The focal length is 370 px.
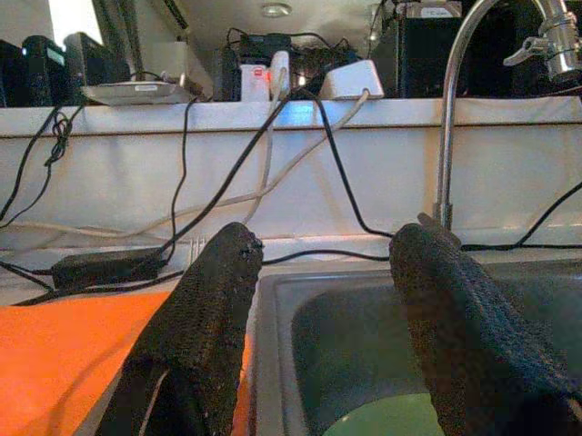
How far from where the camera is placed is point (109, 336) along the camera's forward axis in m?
0.253

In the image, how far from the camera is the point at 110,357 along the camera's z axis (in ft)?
0.800

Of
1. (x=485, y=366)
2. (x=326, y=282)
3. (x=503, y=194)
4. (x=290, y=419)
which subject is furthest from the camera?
(x=503, y=194)

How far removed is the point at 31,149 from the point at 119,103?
15.3 cm

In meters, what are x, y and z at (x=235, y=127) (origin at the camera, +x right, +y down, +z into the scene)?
(-0.082, -0.126, 0.501)

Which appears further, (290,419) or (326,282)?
(326,282)

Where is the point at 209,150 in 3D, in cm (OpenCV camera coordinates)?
(-12.1, -9.7, 51.5)

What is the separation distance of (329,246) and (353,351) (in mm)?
155

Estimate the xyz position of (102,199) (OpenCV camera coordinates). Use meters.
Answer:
(-0.276, -0.029, 0.520)

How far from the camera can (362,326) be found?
46.9cm

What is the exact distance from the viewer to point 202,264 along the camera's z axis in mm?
83

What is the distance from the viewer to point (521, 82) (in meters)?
0.566

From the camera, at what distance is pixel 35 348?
233mm

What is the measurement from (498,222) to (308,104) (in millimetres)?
356

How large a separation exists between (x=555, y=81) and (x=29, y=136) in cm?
61.1

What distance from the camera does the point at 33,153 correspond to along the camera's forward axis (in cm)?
50.6

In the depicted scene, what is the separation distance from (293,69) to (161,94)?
0.622 ft

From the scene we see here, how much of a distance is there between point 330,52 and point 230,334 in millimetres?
548

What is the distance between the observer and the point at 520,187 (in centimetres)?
57.3

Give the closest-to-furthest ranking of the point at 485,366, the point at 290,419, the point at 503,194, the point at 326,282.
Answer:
the point at 485,366, the point at 290,419, the point at 326,282, the point at 503,194

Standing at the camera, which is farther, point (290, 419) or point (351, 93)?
point (351, 93)

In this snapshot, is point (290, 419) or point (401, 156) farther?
point (401, 156)

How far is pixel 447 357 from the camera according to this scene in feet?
0.234
